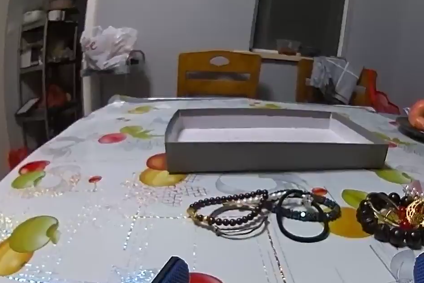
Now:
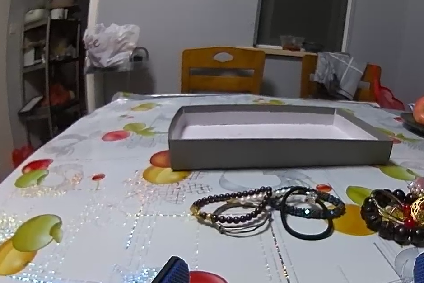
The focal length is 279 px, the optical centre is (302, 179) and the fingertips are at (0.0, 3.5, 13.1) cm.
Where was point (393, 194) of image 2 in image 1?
[388, 197]
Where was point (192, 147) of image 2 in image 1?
[189, 150]
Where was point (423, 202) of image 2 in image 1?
[419, 205]
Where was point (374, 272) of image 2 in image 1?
[370, 274]
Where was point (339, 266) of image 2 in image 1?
[336, 267]
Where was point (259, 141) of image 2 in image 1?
[256, 145]
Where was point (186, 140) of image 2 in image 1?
[182, 143]
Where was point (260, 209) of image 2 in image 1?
[256, 211]
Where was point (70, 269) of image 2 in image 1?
[68, 269]
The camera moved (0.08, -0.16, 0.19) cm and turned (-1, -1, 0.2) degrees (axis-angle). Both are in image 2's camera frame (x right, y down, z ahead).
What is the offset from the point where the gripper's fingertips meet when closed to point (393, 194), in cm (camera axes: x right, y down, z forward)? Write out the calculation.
In image 1: (388, 197)
Lens distortion: small
With the camera's turn undone = (388, 197) rotated by (1, 1, -0.2) degrees = (393, 192)
Shift in y = 192 − 194 = -2 px, too small to triangulate
Depth ≈ 28.3 cm
Right of the camera ≈ 9.6 cm
Down from the camera ≈ 1.5 cm
From the fingertips = (right, down, depth) − fingertips = (9.6, 1.5, 28.3) − (0.0, 3.5, 13.1) = (9.6, -2.0, 15.2) cm
Between the fingers? no
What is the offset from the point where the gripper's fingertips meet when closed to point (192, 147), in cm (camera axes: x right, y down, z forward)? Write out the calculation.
In image 1: (189, 150)
Lens distortion: small
With the camera's turn undone = (189, 150) rotated by (1, 1, -0.2) degrees = (194, 146)
Shift in x = 194 − 192 = 2 px, too small to triangulate
Depth ≈ 28.4 cm
Right of the camera ≈ -11.9 cm
Down from the camera ≈ -3.5 cm
From the fingertips = (right, down, depth) − fingertips = (-11.9, -3.5, 28.4) − (0.0, 3.5, 13.1) = (-11.9, -7.0, 15.3) cm
Between the fingers? no
